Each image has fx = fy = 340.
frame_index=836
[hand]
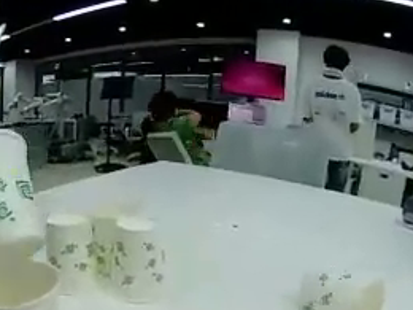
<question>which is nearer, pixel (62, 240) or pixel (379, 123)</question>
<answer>Pixel (62, 240).</answer>
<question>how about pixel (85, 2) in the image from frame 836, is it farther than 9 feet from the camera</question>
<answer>Yes.</answer>
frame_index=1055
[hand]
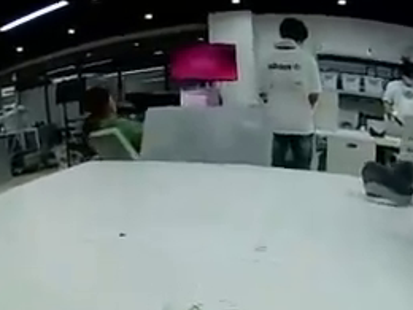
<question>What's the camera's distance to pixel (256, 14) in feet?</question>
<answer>16.6 feet.</answer>
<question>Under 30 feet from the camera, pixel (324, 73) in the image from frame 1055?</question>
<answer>Yes.</answer>
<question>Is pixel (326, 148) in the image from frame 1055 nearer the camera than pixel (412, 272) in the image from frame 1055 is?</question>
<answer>No.</answer>
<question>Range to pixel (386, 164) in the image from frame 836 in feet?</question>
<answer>9.3 feet.</answer>
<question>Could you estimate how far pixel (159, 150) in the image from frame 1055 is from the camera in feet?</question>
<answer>3.7 feet.</answer>
